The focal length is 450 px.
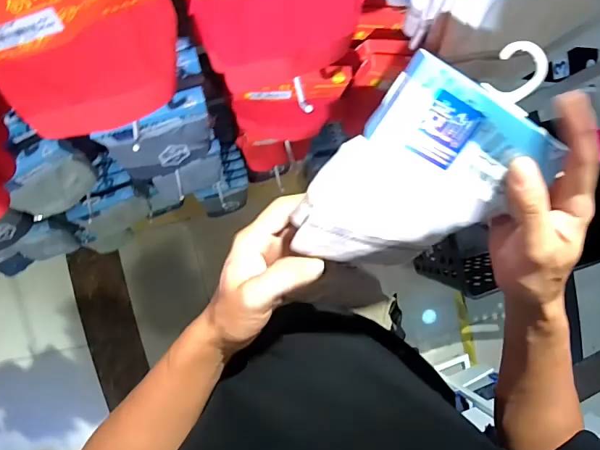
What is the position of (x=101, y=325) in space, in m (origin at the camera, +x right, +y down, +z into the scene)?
(-0.764, 0.377, 1.552)

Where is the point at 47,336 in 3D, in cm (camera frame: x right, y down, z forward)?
(-102.2, 43.7, 154.3)

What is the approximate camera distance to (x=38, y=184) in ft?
1.609

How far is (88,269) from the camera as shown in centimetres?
153.7

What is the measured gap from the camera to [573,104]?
0.212 meters

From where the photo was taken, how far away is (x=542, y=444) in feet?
1.090

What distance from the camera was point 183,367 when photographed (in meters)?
0.340

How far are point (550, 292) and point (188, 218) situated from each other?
1340 mm

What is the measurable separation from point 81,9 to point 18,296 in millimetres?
1755

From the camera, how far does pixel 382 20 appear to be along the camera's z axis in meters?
0.451

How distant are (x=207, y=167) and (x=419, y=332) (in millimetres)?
1136

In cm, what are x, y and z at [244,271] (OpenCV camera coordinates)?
(-4.2, 3.5, 33.5)

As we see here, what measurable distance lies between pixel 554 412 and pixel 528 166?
0.230 m

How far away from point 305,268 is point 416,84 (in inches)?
5.97

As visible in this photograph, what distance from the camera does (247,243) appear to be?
13.50 inches

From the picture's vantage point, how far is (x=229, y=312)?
0.321 metres

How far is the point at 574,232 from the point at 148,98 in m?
0.309

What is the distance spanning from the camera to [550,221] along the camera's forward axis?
0.249m
